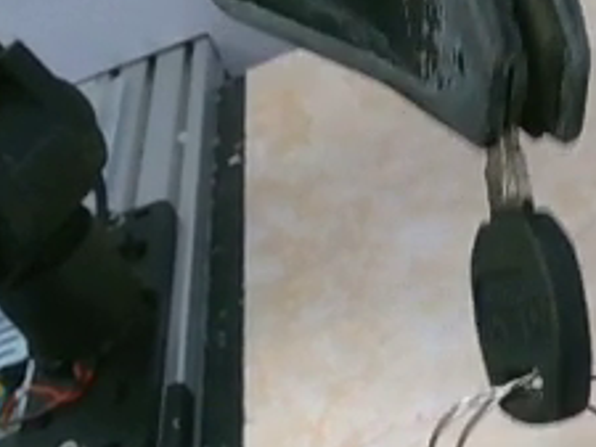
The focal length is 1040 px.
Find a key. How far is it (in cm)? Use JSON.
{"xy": [528, 276], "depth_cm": 12.9}
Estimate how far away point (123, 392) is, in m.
0.485
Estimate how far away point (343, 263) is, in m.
0.521
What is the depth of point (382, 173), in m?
0.564
